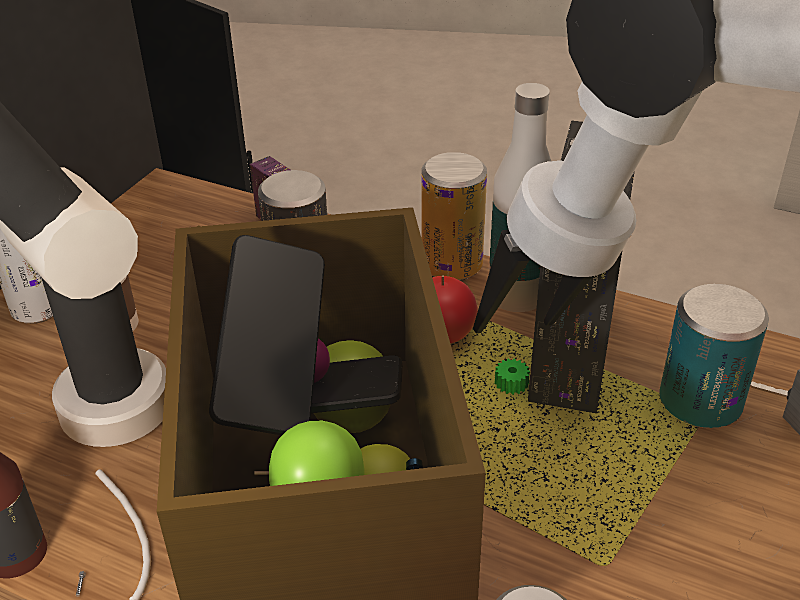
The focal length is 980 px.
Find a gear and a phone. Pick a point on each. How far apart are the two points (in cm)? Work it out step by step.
Gear: pixel (512, 376), depth ≈ 89.5 cm
Phone: pixel (268, 337), depth ≈ 74.0 cm
Gap in the image plane ≈ 20.6 cm
Depth gap = 89.5 - 74.0 = 15.5 cm
Distance = sqrt(gap in the image plane^2 + depth gap^2) = sqrt(20.6^2 + 15.5^2) = 25.8 cm
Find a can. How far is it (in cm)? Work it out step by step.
Position in the image: (712, 355)
Edges: (691, 425), (730, 286)
Size in pixels = sqrt((730 - 691)^2 + (425 - 286)^2) = 144 px
Physical size ≈ 12.5 cm
Distance = focal length * physical size / size in pixels = 980 * 12.5 / 144 = 85.1 cm
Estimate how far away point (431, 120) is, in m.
3.142
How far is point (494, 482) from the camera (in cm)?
81.8
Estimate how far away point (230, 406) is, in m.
0.707
